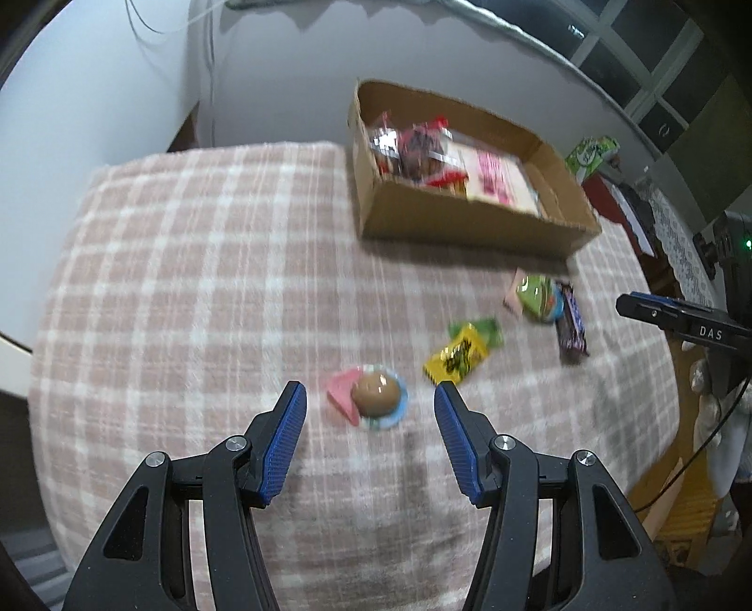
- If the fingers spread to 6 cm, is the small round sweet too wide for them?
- no
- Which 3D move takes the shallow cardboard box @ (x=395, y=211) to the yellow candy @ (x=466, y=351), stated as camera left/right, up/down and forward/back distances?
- right 4.9 cm / down 9.5 cm / forward 0.3 cm
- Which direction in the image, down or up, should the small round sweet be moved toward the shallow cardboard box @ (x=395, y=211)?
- up
